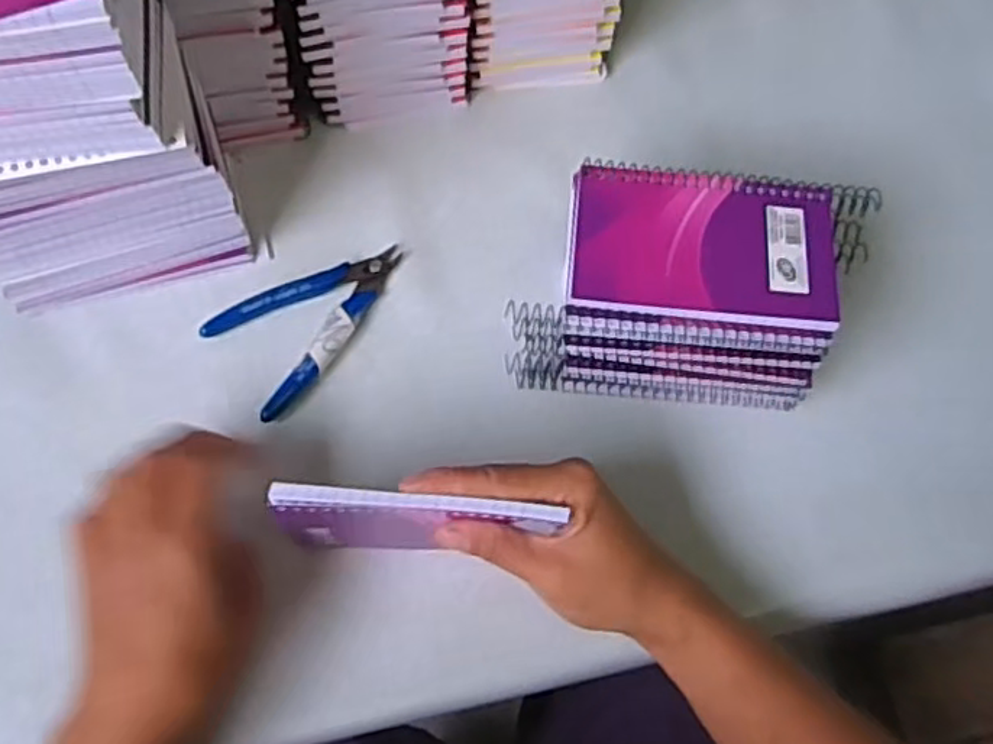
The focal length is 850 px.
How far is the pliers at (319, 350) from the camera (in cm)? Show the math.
Opposite edges: (397, 244), (262, 422)
Physical size across the view ≈ 12.7 cm
Size in the image = √((397 − 262)² + (422 − 244)²) = 223 px
Depth = focal length × physical size / size in the image = 850 × 12.7 / 223 = 48.4 cm
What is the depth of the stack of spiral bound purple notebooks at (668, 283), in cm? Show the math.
Opposite edges: (508, 300), (836, 333)
Physical size across the view ≈ 17.6 cm
Size in the image = √((836 − 508)² + (333 − 300)²) = 330 px
Depth = focal length × physical size / size in the image = 850 × 17.6 / 330 = 45.3 cm
